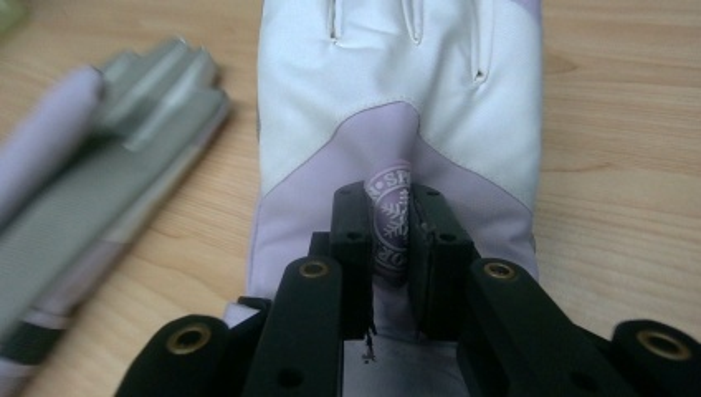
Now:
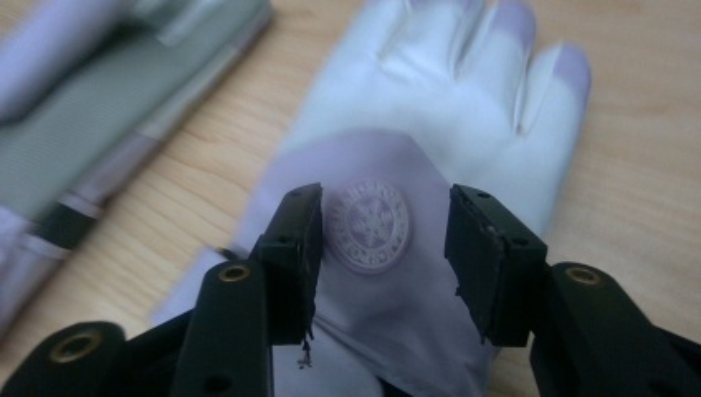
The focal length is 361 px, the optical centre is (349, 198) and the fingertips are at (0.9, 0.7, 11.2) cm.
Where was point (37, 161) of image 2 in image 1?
[3, 280]
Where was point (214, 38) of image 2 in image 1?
[176, 141]
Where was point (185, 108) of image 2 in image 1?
[151, 208]
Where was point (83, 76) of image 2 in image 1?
[53, 191]
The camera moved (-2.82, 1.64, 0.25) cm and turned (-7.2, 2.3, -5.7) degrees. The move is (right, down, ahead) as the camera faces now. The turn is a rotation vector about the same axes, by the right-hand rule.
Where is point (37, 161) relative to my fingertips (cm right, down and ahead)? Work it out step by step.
Match in image 1: (3, 280)
Lens distortion: small
Corrected for the turn = (3, 280) rotated by (7.2, -2.3, 5.7) degrees = (-25, 200)
Shift in x = -25 - 37 = -62 px
Pixels from centre = -25 - 349 = -374 px
Depth = (focal length * move right - pixels from centre * move ahead) / shift = (361 * (-2.82) - (-374) * 0.25) / (-62) = (-1018.02 - (-93.5)) / (-62) = -924.52 / (-62) = 14.9 cm
Right of the camera ≈ -13.1 cm
Down from the camera ≈ -1.5 cm
Offset = (right, down, depth) - fingertips = (-13.1, -1.5, 14.9) - (0.9, 0.7, 11.2) = (-14.0, -2.2, 3.7) cm
Between the fingers? no
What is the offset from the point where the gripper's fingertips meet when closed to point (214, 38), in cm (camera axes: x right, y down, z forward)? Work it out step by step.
Match in image 1: (176, 141)
Lens distortion: small
Corrected for the turn = (176, 141) rotated by (7.2, -2.3, 5.7) degrees = (161, 73)
Shift in x = 161 - 214 = -53 px
Pixels from centre = 161 - 349 = -188 px
Depth = (focal length * move right - pixels from centre * move ahead) / shift = (361 * (-2.82) - (-188) * 0.25) / (-53) = (-1018.02 - (-47)) / (-53) = -971.02 / (-53) = 18.3 cm
Right of the camera = (x - centre x) * depth / focal length = (214 - 349) * 18.3 / 361 = -6.8 cm
Down from the camera = (y - centre y) * depth / focal length = (38 - 198) * 18.3 / 361 = -8.1 cm
Offset = (right, down, depth) - fingertips = (-6.8, -8.1, 18.3) - (0.9, 0.7, 11.2) = (-7.7, -8.8, 7.1) cm
Between the fingers? no
